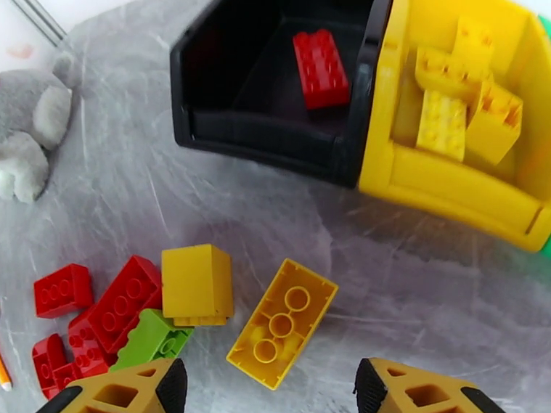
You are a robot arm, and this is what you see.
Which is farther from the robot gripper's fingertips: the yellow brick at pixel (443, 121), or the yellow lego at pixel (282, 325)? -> the yellow brick
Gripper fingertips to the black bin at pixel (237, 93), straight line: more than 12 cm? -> yep
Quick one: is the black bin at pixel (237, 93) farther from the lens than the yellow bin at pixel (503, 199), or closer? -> farther
